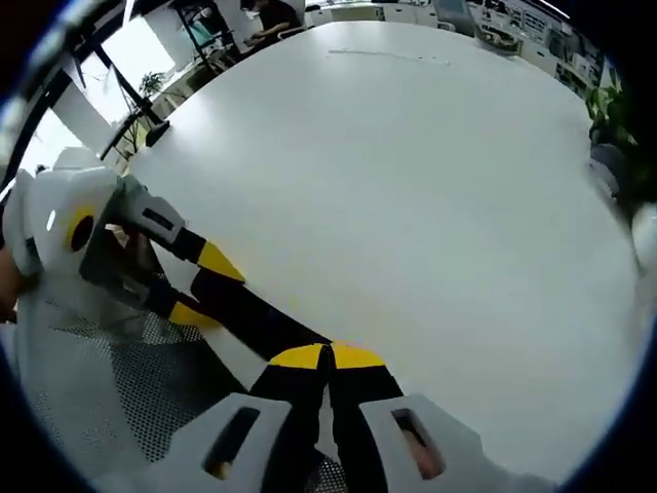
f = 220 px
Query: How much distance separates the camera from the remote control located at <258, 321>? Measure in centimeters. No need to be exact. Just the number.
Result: 15
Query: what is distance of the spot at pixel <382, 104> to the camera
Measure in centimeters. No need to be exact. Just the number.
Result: 24
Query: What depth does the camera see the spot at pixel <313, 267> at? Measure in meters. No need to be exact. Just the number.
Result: 0.17
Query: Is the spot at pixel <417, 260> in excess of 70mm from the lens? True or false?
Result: True.
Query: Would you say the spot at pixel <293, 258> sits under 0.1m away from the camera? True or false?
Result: False.
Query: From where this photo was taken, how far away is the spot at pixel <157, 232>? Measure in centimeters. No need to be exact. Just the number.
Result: 10
